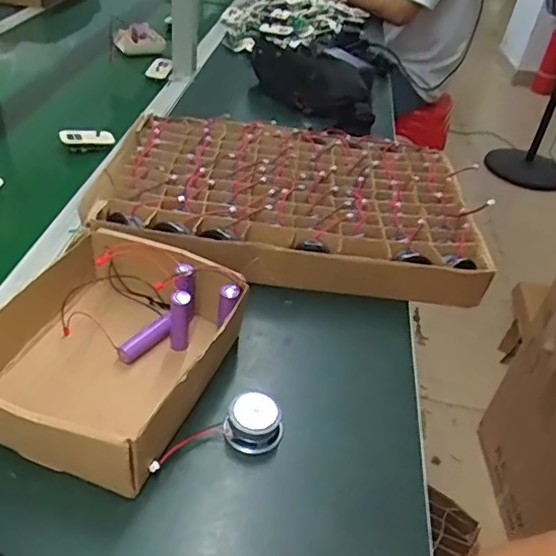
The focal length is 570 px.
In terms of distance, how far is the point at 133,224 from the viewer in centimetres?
62.8

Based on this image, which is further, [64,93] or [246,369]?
[64,93]

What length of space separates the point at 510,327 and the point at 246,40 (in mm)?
1054

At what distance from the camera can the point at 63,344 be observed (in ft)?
1.730

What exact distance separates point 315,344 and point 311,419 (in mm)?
91

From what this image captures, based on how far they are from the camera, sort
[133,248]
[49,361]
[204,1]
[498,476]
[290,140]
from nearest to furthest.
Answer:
[49,361]
[133,248]
[290,140]
[498,476]
[204,1]

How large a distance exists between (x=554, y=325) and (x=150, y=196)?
809mm

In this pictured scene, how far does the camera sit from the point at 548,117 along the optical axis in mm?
2381

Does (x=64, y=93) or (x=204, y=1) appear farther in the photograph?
(x=204, y=1)

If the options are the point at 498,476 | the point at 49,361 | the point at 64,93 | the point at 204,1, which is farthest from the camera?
the point at 204,1

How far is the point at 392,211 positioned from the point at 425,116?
117.4 cm

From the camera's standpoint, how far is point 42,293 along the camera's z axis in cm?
52.1

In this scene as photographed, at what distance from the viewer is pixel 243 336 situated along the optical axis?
0.590m

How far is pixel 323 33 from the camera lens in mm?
1308

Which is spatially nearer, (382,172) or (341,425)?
(341,425)

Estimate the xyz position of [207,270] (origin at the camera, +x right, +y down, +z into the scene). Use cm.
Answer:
(-6.8, -0.7, 55.0)

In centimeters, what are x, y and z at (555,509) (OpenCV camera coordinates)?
(51.3, 42.8, 106.1)

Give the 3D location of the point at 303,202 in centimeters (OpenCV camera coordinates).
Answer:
(3.1, -9.3, 70.6)

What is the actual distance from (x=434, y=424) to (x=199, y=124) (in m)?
1.002

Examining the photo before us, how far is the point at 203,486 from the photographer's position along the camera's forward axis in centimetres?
44.5

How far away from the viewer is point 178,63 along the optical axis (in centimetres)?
110.0

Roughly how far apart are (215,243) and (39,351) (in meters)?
0.206

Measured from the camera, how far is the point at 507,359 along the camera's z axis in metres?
1.602
